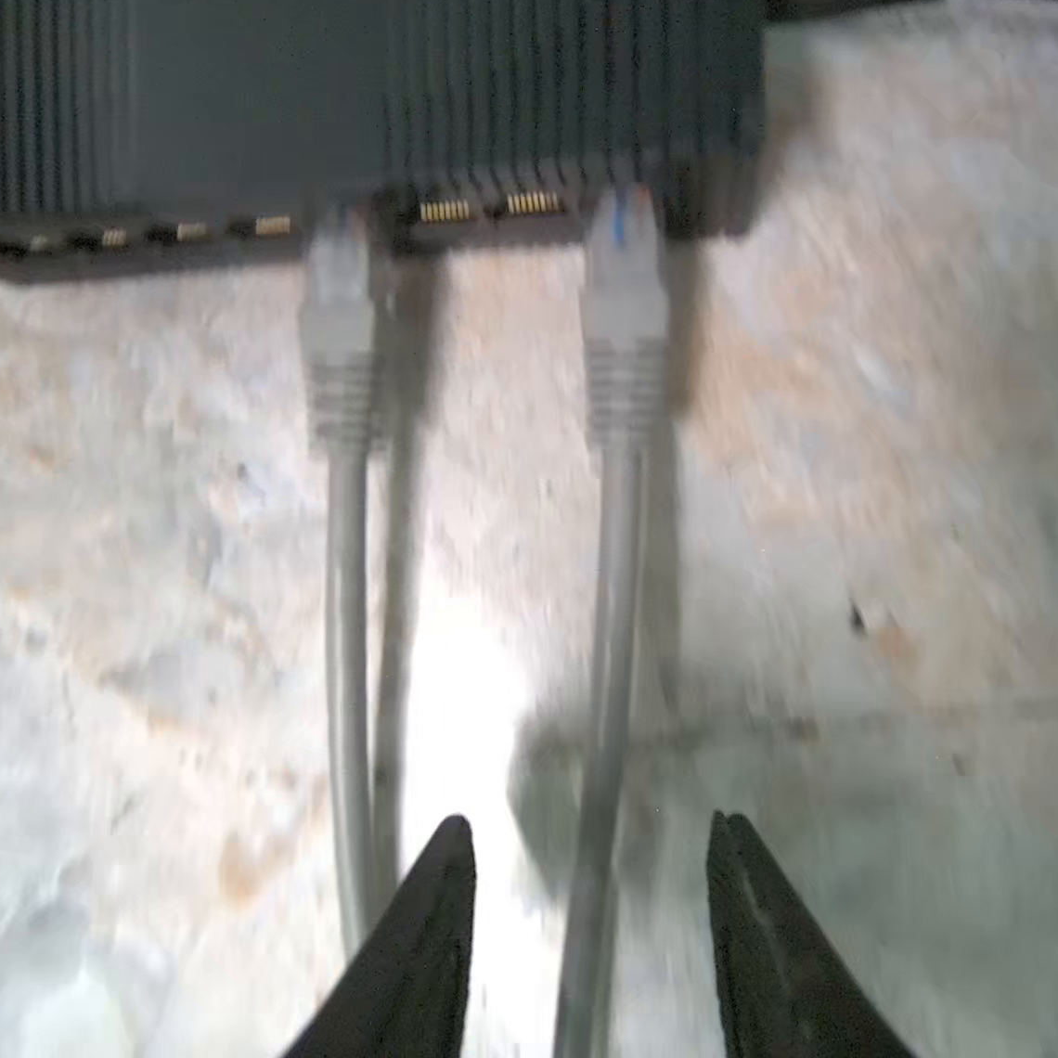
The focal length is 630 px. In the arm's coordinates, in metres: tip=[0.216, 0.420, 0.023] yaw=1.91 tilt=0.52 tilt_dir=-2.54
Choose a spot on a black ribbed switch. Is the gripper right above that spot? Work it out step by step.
Black ribbed switch: at (302, 71)
Where the gripper would land: (588, 829)
Gap right in the image ≈ -0.038 m
Gap up in the image ≈ 0.106 m
Image right, in the arm's axes = (cos(yaw), sin(yaw)) = (cos(1.91), sin(1.91)) = (-0.333, 0.943)
Image up, in the arm's axes = (-sin(yaw), cos(yaw)) = (-0.943, -0.333)
Move = gap right * image right + gap up * image up = -0.038 * (-0.333, 0.943) + 0.106 * (-0.943, -0.333) = (-0.087, -0.071) m
Goal = tip + move = (0.216, 0.420) + (-0.087, -0.071) = (0.129, 0.349) m
Distance to move = sqrt((-0.087)^2 + (-0.071)^2) = 0.112 m
Lined up (within 0.02 m)? 0.112 >= 0.02, so no
